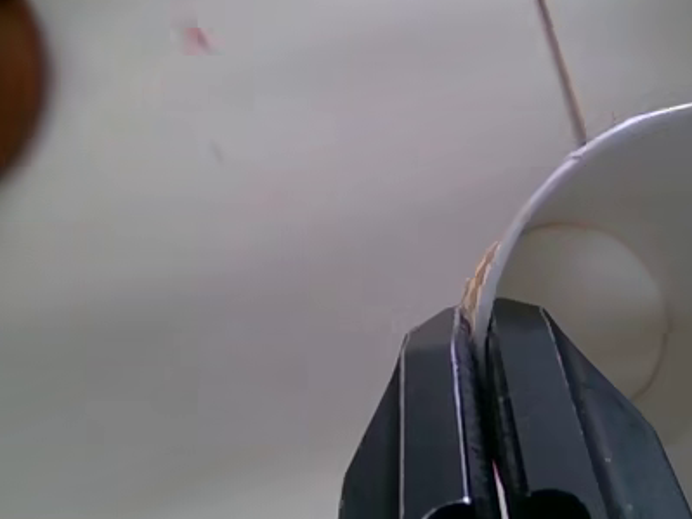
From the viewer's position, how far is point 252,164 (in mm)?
239

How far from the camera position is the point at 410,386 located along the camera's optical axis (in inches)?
2.89

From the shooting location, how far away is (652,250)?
13.1 centimetres

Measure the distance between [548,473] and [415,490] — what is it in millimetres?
12

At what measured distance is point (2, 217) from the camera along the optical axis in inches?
8.63

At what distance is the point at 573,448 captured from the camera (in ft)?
0.202

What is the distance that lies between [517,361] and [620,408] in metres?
0.012

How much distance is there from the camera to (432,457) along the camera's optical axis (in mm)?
64

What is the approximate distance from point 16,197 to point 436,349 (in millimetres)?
184

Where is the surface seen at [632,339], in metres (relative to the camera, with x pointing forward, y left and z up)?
(0.138, -0.060, -0.017)

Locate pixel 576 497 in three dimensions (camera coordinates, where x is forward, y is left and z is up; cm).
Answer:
(5.7, -2.0, -2.1)

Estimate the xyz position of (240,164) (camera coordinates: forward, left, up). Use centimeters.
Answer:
(23.9, 3.5, 3.2)

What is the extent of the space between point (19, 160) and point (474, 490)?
20.5 centimetres

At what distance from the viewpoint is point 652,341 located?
0.455ft

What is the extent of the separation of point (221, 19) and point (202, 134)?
0.042 meters

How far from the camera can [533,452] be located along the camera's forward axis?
0.062 m

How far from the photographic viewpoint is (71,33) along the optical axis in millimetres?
235
